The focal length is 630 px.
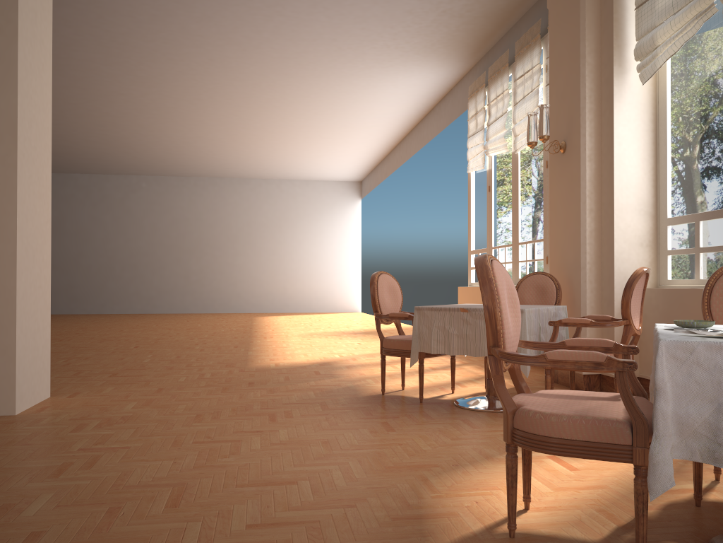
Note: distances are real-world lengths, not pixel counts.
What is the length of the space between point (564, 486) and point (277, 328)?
9.71 meters

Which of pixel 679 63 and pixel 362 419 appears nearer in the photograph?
pixel 362 419

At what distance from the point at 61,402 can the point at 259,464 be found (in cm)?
222

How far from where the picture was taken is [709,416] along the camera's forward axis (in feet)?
5.13

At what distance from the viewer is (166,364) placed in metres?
6.49

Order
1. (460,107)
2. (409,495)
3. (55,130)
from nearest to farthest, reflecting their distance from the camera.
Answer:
(409,495), (460,107), (55,130)

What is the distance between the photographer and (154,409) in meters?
4.15

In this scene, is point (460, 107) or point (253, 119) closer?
point (460, 107)

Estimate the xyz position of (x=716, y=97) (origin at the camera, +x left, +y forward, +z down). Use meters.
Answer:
(-2.34, 4.12, -1.20)

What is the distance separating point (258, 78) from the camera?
9654mm

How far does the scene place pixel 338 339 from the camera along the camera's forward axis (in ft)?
31.5

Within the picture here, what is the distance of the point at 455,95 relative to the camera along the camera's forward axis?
9.93 meters

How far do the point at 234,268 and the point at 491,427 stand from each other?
51.3 feet

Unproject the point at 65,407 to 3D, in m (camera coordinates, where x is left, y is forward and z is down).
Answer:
(1.98, 4.19, 0.86)

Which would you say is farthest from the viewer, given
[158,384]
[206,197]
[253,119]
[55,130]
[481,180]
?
[206,197]

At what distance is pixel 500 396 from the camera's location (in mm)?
2037

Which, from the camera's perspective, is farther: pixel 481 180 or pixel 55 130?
pixel 55 130

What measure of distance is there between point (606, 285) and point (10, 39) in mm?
4457

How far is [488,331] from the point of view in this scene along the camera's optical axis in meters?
2.03

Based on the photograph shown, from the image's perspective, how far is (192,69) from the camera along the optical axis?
364 inches

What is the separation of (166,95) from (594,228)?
26.5 feet

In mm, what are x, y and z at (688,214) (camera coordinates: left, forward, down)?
(-2293, 4397, -453)

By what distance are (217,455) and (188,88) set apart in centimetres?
841
